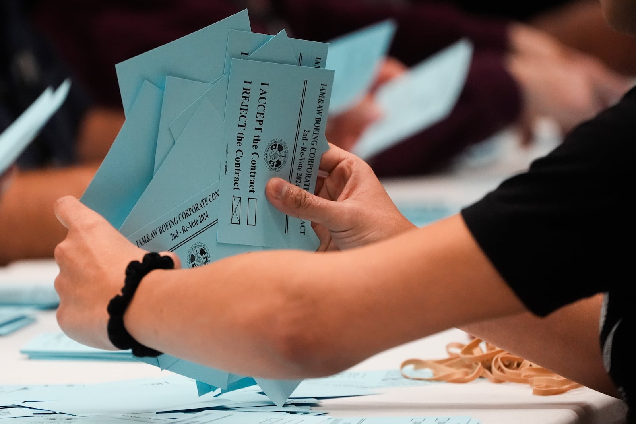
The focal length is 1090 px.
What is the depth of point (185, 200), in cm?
41.5
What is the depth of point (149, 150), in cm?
41.6
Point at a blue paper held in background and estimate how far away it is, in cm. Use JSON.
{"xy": [417, 98], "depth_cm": 95.7}
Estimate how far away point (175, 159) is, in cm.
41.2
